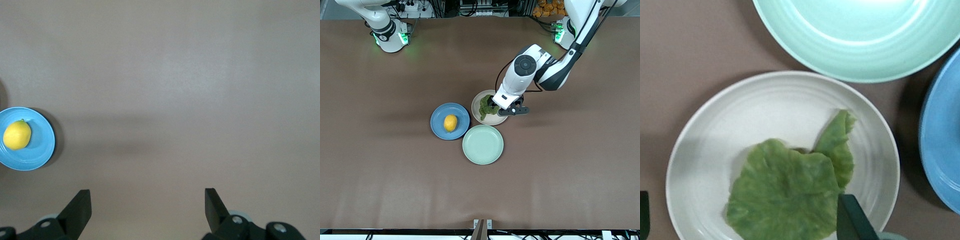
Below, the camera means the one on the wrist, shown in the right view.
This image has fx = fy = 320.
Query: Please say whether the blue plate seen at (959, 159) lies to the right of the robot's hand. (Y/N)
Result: Y.
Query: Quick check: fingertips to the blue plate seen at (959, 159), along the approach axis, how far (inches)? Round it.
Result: 6
